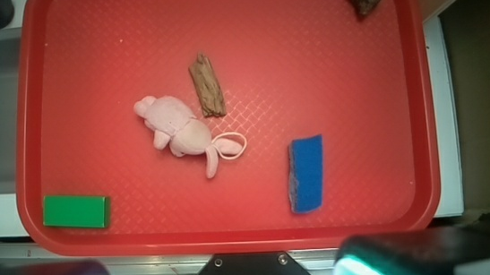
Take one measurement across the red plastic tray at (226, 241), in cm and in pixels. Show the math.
True size ≈ 40.4 cm
Edges: (19, 106), (432, 106)
Size in the image = 432 − 19 = 413 px
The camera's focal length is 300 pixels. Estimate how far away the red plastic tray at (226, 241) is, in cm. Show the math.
Depth = focal length × true size ÷ size in the image = 300 × 40.4 ÷ 413 = 29.3 cm
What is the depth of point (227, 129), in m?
0.285
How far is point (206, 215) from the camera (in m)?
0.281
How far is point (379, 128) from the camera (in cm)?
29.0
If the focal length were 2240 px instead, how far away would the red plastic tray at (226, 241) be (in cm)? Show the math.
Depth = focal length × true size ÷ size in the image = 2240 × 40.4 ÷ 413 = 219.1 cm
